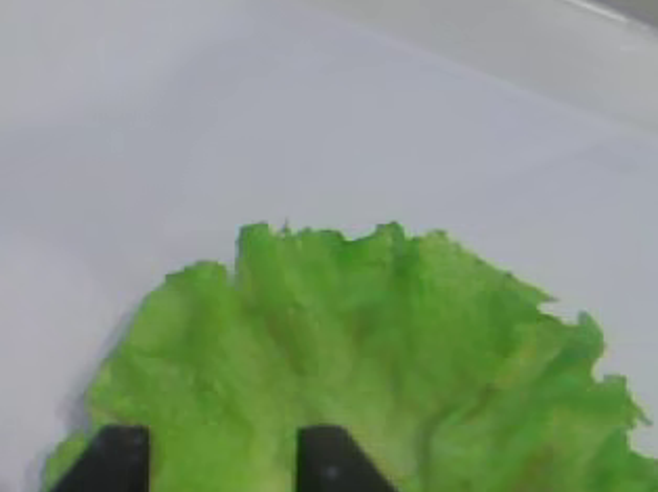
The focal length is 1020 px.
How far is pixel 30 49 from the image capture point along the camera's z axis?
0.247 meters

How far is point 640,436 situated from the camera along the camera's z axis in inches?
7.96

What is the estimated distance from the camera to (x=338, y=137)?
0.230 meters

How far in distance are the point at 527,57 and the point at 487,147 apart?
2.3 centimetres

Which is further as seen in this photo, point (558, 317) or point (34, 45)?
point (34, 45)

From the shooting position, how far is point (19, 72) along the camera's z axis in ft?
0.804

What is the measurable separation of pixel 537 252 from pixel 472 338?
0.90 inches

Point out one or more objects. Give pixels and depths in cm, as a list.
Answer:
- lettuce (426, 428): 20.6 cm

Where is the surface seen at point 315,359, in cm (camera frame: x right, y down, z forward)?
(-0.3, 2.4, 21.2)

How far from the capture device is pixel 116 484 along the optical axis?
0.318ft

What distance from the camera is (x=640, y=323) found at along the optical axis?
210 millimetres

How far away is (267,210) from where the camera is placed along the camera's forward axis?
22.6cm

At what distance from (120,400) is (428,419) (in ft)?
0.209

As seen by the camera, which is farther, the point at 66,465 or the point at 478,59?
the point at 478,59

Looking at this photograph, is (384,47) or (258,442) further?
(384,47)

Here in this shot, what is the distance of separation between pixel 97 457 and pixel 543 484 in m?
0.117

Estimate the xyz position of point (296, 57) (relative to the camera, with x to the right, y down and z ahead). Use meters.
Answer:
(-0.008, -0.043, 0.238)

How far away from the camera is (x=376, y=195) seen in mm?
224
